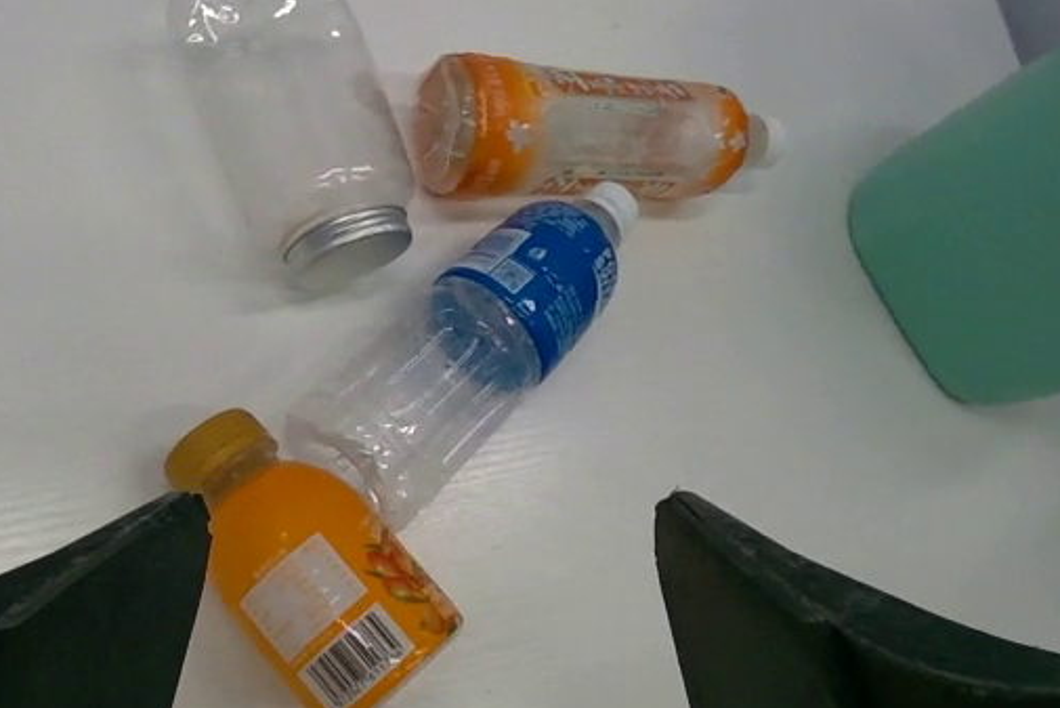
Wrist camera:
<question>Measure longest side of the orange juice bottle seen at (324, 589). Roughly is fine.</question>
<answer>115 mm.</answer>
